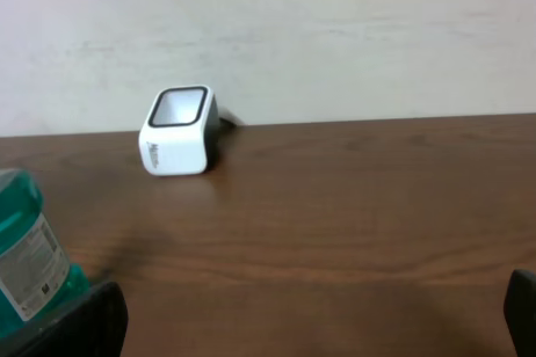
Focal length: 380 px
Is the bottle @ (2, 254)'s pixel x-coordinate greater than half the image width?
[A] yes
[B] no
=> [B]
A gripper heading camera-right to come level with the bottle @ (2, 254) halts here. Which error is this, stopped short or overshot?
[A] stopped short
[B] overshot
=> [B]
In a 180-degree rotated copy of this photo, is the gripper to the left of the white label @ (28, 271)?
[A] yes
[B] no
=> [A]
